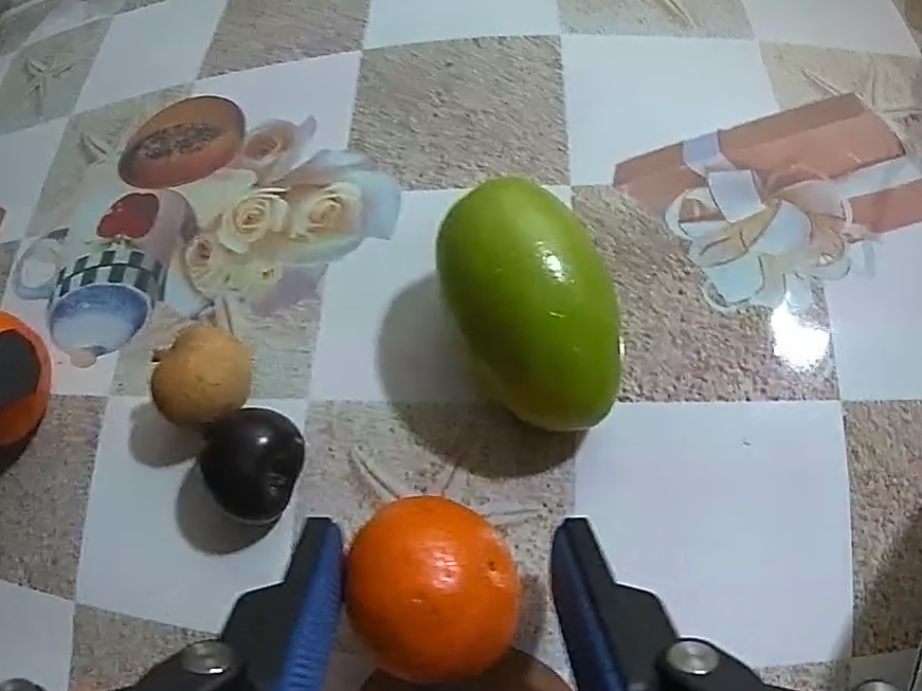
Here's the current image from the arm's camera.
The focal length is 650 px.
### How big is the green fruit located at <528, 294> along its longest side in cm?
5.6

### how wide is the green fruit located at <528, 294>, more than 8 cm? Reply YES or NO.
NO

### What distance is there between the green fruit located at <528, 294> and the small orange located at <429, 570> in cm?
5.6

